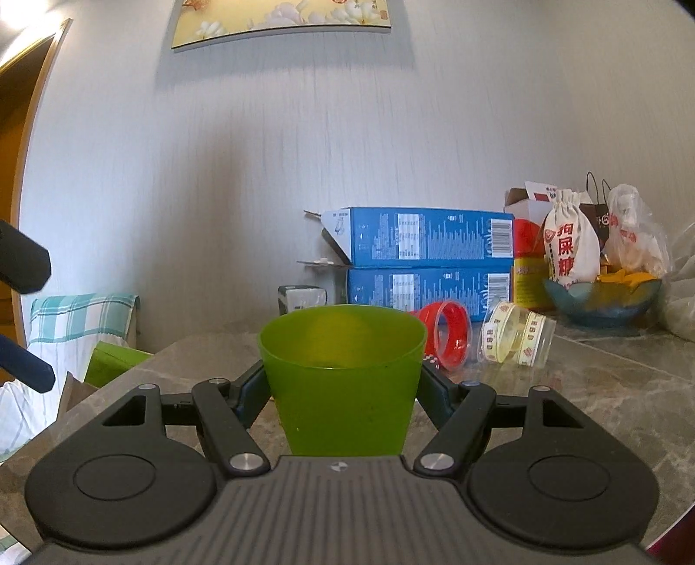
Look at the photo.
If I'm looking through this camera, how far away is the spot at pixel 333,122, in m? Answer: About 0.790 meters from the camera.
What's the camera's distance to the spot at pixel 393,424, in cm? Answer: 11.3 centimeters or so.
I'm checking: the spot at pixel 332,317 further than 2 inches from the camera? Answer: yep
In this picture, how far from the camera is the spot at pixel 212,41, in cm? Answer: The spot at pixel 212,41 sits about 72.5 centimeters away.
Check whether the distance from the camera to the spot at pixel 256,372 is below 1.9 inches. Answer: nope
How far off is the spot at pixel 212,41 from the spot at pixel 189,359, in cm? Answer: Straight line: 95.4 centimeters.
